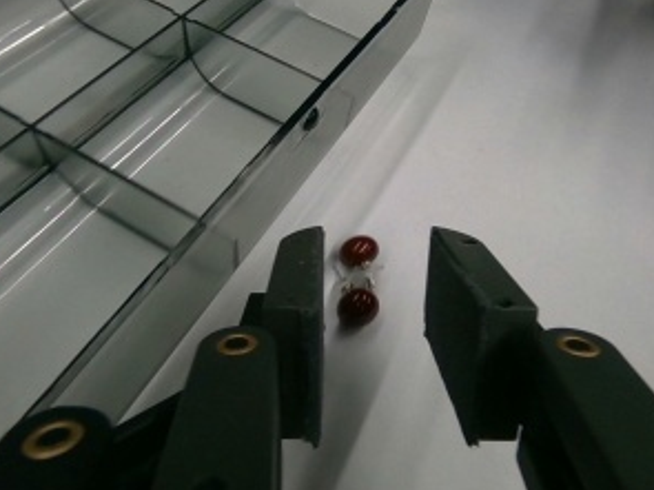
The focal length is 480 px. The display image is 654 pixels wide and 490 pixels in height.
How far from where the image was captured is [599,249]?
15.6cm

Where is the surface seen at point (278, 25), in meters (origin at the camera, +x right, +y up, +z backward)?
(-0.020, 0.088, -0.192)

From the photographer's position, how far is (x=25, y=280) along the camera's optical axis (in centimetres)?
12.7

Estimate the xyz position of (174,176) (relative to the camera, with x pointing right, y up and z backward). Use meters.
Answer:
(-0.047, 0.021, -0.149)

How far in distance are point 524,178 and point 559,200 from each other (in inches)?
0.56

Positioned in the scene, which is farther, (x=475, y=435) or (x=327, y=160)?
(x=327, y=160)

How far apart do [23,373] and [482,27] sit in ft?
0.701

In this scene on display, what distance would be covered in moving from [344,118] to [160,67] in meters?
0.071

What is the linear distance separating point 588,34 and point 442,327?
203 mm

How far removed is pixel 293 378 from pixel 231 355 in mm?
13

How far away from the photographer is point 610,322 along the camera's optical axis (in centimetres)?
14.3

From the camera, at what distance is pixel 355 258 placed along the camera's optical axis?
0.133 metres

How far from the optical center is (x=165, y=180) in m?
0.147

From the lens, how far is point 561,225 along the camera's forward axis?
16.0cm

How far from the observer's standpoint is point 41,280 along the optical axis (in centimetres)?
12.7

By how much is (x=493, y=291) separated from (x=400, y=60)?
14.6cm

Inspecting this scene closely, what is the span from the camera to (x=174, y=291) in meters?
0.095

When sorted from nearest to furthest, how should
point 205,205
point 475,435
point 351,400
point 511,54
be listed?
1. point 475,435
2. point 351,400
3. point 205,205
4. point 511,54

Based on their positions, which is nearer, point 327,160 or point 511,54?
point 327,160

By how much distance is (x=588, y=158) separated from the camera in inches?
7.00

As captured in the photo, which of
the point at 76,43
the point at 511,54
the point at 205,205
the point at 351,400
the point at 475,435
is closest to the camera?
the point at 475,435

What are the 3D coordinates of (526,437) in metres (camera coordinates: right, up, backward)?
(0.028, -0.027, -0.067)

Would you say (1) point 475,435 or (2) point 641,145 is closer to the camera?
(1) point 475,435
